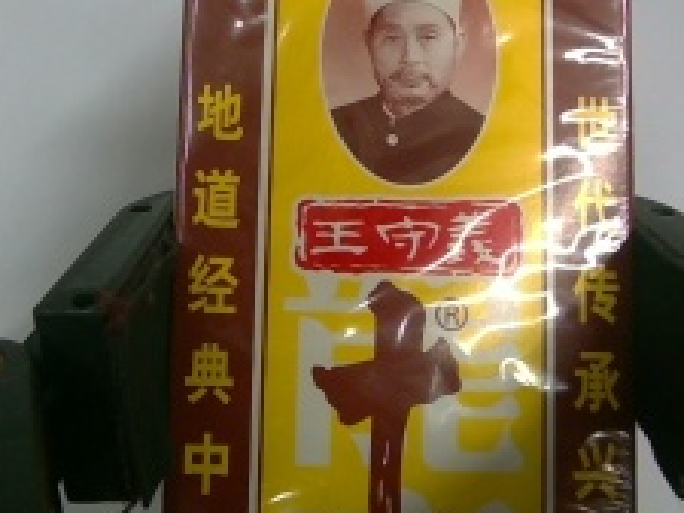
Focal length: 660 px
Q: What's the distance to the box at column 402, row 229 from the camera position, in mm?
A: 79 mm
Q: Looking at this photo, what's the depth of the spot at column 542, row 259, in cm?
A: 8 cm
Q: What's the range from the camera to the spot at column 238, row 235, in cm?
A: 8 cm
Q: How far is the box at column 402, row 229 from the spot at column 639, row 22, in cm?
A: 12 cm
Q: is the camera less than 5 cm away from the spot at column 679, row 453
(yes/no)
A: No
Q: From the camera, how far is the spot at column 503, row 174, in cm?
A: 8 cm
